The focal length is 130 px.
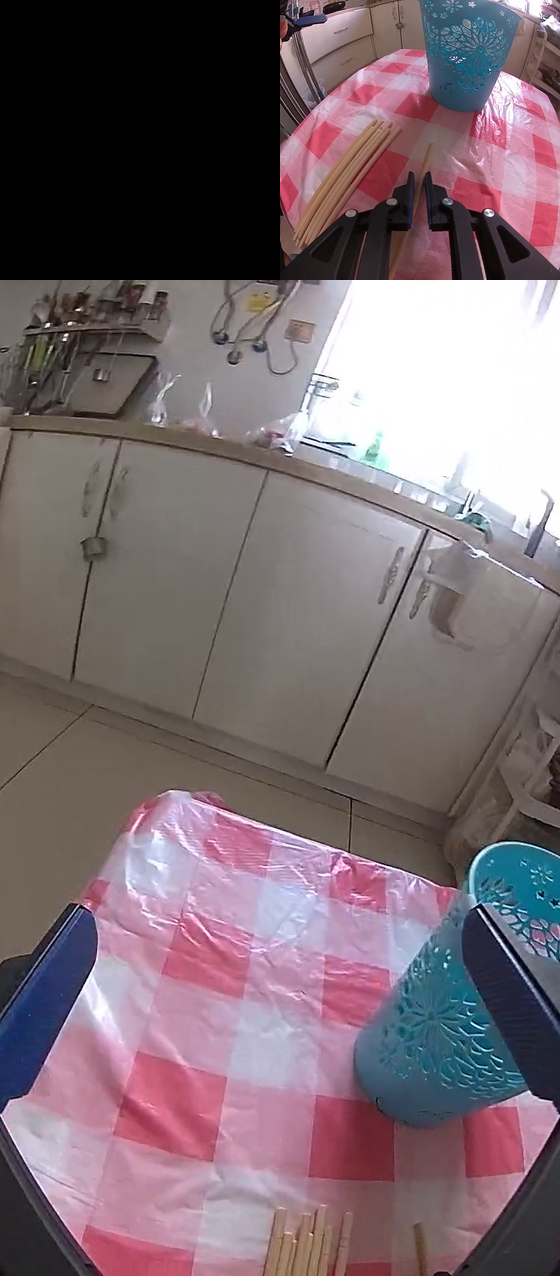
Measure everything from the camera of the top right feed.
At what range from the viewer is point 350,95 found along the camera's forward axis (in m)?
0.219

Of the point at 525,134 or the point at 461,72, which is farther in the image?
the point at 525,134

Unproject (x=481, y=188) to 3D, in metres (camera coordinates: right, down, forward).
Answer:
(0.063, 0.048, 0.118)

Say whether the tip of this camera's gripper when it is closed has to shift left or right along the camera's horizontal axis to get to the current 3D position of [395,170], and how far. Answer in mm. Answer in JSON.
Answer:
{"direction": "left", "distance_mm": 27}

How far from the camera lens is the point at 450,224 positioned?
0.198ft

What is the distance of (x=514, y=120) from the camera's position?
0.175 m

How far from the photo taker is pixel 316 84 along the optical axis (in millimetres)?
429

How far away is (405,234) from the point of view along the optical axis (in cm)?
9.4

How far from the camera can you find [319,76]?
2.505ft

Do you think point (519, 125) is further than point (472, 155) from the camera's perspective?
Yes

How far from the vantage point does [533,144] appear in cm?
14.6

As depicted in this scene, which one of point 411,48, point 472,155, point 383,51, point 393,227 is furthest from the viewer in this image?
point 383,51

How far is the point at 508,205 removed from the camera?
0.102 metres

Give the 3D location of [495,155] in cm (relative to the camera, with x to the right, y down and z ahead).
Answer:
(9.0, 1.8, 14.0)

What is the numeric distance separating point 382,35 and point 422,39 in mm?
438

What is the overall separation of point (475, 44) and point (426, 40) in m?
0.064

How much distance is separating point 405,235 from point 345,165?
0.099m

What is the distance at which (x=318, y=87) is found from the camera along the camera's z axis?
1.481 ft

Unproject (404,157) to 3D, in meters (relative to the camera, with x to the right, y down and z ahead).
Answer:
(-0.017, 0.019, 0.142)

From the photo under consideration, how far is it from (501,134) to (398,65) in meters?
0.273

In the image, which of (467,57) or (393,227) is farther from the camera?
(467,57)

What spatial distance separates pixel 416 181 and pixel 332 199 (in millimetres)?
95

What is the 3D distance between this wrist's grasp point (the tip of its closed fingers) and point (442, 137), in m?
0.059

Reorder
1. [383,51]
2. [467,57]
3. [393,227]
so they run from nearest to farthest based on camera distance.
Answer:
[393,227] → [467,57] → [383,51]

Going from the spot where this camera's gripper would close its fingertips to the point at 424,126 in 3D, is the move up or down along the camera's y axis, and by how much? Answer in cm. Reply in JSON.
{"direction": "up", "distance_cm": 5.7}

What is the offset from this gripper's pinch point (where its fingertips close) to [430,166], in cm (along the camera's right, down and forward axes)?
(1.0, -1.4, 0.7)

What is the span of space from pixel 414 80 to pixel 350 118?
13.9cm
